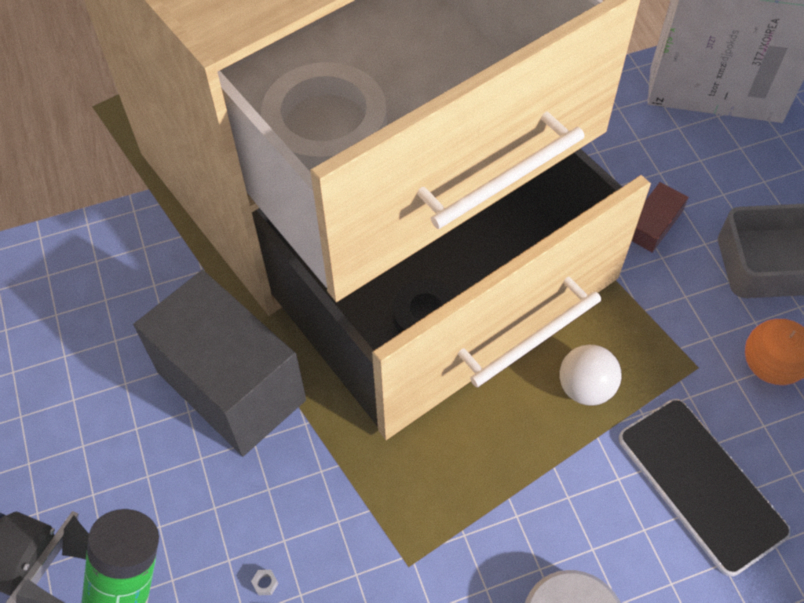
1. Let me check the distance from the spot at pixel x=719, y=60 to the box near x=222, y=361. In metres, please. Just the number.
0.624
2. Distance between the nut near x=259, y=576 and the spot at pixel x=79, y=125 please
In metres, please. Just the number.
1.708
3. I'd like the distance from the camera to the spot at pixel x=400, y=39. In metres, please. Just the number.
0.922
4. Please report the distance between the lens and the box near x=222, y=361. In metres, please. Just the number.
0.838
5. Compute the depth of the block near x=658, y=216 in camera coordinates. In metres, please. Just the number.
1.003
